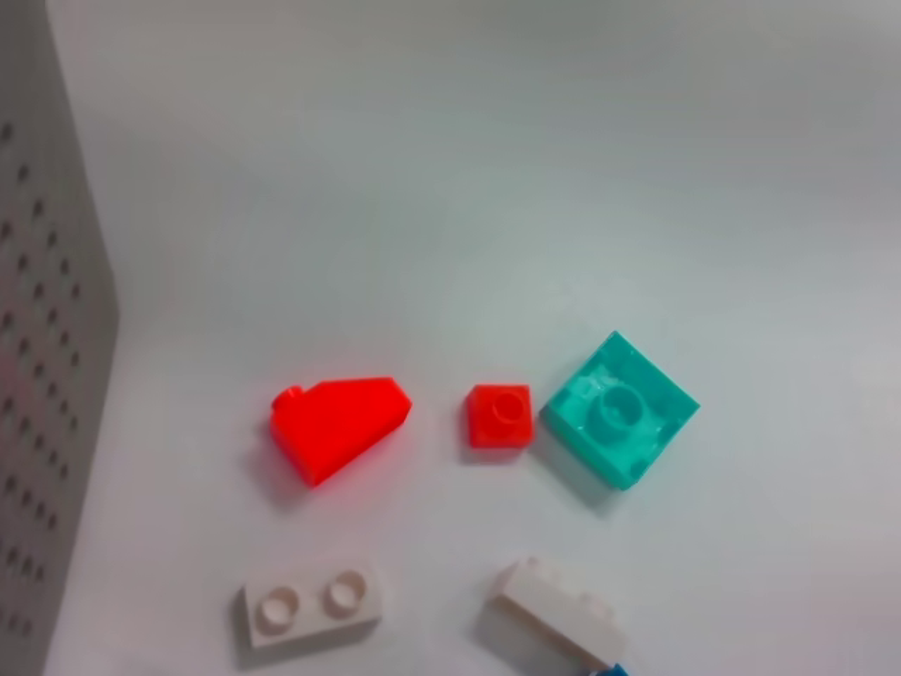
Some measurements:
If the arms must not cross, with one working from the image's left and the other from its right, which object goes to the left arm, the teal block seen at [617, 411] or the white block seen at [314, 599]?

the white block

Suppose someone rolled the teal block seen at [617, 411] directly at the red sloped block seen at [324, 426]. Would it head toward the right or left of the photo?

left

